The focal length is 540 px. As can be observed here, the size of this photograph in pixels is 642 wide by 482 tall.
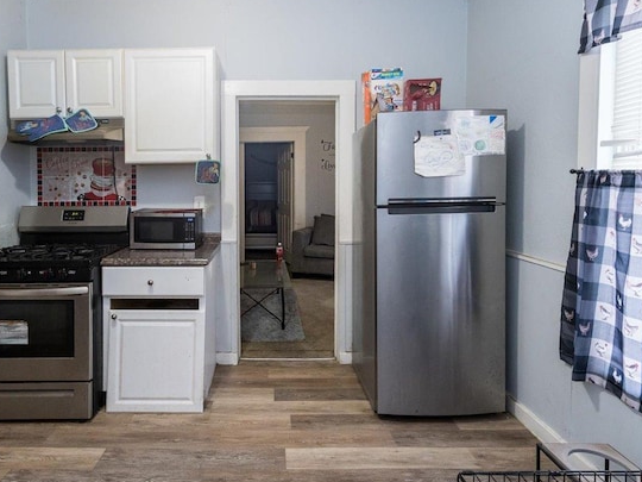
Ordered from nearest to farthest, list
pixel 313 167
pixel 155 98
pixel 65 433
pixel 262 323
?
pixel 65 433 < pixel 155 98 < pixel 262 323 < pixel 313 167

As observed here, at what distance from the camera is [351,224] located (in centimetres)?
370

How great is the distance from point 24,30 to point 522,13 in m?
3.04

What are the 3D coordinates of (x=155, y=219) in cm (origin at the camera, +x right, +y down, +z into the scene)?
(-100, -13, 325)

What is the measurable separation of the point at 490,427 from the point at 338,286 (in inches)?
56.0

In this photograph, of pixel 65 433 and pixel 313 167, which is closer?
pixel 65 433

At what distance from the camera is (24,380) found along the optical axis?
2787mm

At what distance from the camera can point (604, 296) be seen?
6.59 feet

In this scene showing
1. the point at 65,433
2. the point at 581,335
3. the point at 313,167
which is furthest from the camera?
the point at 313,167

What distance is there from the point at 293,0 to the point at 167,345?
7.75 feet

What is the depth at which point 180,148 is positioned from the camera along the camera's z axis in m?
3.26

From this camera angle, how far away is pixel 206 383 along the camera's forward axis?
122 inches

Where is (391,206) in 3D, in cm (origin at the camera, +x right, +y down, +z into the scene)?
(36, -18, 274)

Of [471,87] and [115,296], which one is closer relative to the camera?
[115,296]

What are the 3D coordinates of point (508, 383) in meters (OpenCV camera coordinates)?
(1.04, 0.80, 3.00)

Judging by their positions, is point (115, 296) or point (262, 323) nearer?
point (115, 296)

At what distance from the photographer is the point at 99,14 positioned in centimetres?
353

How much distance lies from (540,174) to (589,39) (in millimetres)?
720

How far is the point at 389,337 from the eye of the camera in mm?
2784

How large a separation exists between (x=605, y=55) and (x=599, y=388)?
4.30 ft

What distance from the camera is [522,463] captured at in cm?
240

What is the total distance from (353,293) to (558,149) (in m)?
1.72

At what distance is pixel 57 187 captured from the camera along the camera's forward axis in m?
3.60
